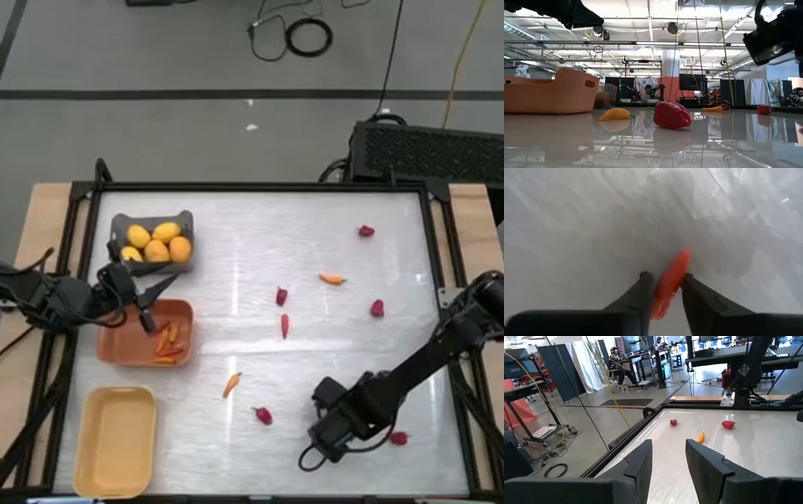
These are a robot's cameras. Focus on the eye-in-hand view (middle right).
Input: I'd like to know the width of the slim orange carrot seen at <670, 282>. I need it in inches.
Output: 0.5in.
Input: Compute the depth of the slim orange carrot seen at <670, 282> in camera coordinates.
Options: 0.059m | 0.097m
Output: 0.097m
